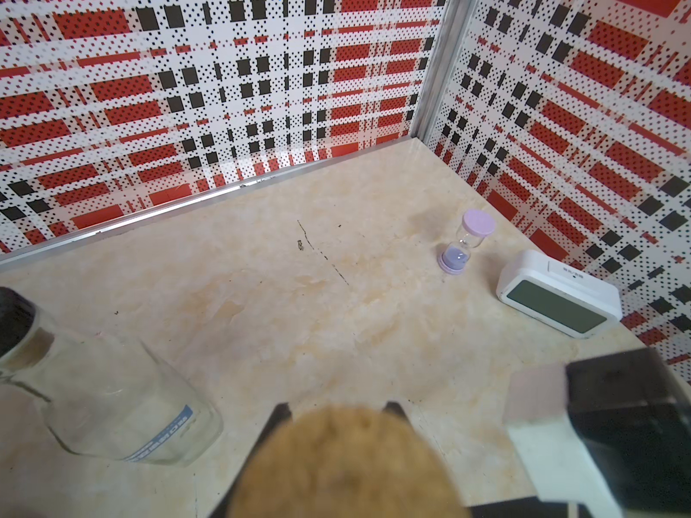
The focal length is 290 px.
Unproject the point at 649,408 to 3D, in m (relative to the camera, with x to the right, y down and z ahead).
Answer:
(0.078, 0.036, 0.078)

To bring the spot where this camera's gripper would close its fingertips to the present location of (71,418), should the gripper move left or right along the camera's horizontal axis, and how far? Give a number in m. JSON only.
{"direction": "left", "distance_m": 0.137}

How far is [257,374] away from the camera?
0.357m

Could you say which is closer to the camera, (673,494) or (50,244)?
(673,494)

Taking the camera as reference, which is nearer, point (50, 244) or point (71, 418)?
point (71, 418)

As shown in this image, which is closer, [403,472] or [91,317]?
[403,472]

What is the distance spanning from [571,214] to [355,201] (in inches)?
14.87

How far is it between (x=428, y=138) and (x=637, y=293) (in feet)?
1.594

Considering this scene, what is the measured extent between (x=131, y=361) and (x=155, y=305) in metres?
0.253

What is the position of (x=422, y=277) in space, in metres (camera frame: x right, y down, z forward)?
(0.122, 0.027, 0.469)

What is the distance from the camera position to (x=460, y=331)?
1.394ft

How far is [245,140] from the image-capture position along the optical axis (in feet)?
1.736

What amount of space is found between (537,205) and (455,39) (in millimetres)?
337

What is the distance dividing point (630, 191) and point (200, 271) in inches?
25.44

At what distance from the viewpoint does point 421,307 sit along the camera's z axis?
439 mm

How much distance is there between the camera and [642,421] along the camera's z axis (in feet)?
0.257

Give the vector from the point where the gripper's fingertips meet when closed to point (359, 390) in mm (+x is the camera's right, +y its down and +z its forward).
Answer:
(21, 103, 268)

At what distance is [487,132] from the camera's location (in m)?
0.597

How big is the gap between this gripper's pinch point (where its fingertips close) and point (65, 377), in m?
0.136

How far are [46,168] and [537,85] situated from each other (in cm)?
75.9

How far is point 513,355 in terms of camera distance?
0.415 metres

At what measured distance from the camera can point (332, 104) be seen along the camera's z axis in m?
0.566

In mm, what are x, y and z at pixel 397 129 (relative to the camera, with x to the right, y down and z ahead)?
(122, -286, 692)

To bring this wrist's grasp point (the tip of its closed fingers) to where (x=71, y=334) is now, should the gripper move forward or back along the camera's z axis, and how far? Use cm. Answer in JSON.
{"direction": "forward", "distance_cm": 4.4}

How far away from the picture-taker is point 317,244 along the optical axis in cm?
47.9

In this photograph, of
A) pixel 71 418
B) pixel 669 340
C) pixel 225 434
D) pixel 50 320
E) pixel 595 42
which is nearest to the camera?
pixel 50 320

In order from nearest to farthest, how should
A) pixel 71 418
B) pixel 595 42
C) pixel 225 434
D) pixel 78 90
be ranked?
pixel 71 418, pixel 225 434, pixel 78 90, pixel 595 42
